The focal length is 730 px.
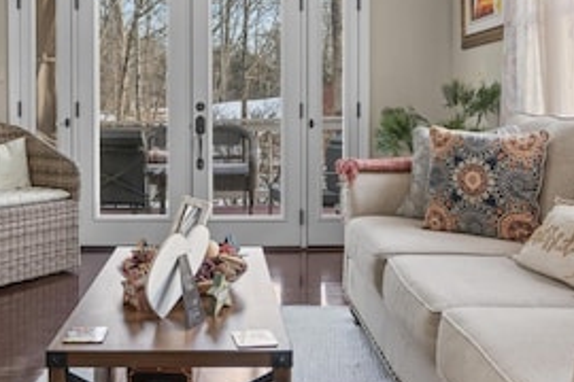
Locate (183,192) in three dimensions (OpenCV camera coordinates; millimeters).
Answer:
(-726, 0, 5084)

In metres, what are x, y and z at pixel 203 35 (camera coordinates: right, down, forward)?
(-0.58, -1.08, 4.95)

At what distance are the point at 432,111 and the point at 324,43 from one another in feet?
3.00

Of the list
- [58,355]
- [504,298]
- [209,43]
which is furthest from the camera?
[209,43]

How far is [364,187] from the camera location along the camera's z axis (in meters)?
3.38

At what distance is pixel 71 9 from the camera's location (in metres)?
4.84

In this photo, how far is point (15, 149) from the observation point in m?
4.48

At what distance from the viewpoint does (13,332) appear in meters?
3.30

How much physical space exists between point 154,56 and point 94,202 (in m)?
1.10

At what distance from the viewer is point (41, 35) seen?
486cm

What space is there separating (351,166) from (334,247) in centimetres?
189

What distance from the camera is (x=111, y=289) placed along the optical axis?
224cm

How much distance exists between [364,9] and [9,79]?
251cm

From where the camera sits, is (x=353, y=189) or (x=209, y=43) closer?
(x=353, y=189)

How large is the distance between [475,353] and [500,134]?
1.70 meters

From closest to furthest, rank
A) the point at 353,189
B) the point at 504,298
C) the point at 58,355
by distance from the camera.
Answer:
the point at 58,355 < the point at 504,298 < the point at 353,189

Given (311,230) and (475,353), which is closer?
(475,353)

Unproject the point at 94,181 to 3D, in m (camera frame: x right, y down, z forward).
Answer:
(-1.35, -0.07, 5.04)

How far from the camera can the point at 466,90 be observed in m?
4.63

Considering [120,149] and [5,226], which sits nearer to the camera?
[5,226]

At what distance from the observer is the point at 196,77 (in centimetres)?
496

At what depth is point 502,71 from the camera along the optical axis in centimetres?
422

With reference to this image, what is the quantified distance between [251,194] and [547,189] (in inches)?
101
